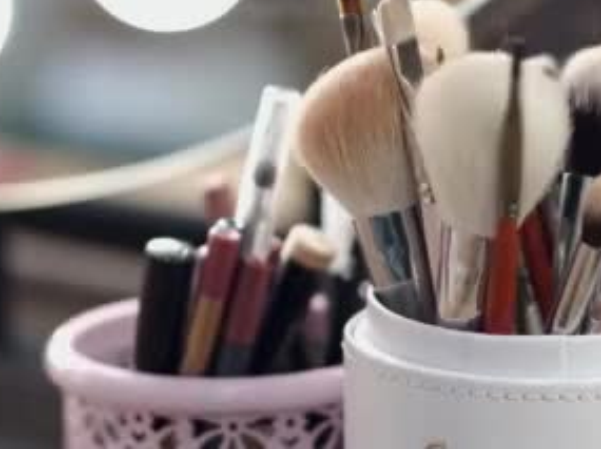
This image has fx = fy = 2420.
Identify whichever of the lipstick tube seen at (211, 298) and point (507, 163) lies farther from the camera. lipstick tube seen at (211, 298)
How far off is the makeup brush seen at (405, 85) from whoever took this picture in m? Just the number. 0.528
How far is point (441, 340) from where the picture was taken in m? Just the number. 0.528
